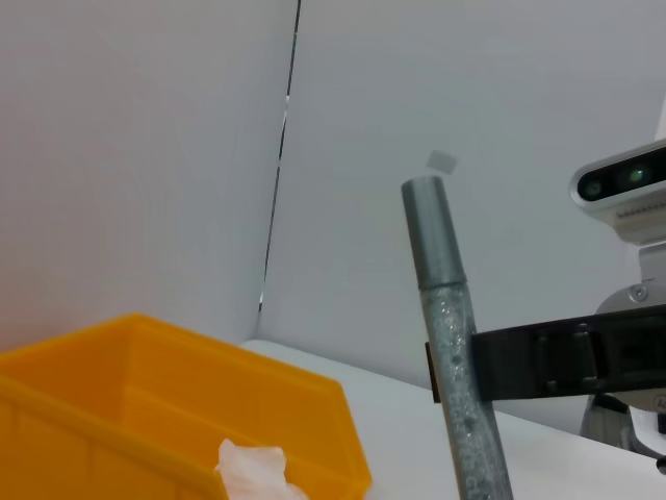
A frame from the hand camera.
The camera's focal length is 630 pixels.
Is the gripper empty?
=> No, it's holding something.
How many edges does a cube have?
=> Twelve edges
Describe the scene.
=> A black gripper on the right holds a silvery-grey, glittery stick that looks like a pen or marker. At the lower left is an open orange-yellow bin with a crumpled pale item near its edge. Plain pale grey walls and a white surface are behind them, and part of a white device with dark lenses shows at the right edge.
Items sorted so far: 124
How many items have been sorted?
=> So far, 124 items have been sorted.
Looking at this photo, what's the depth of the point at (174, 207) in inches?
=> approx. 23.9 inches
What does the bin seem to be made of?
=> Plastic
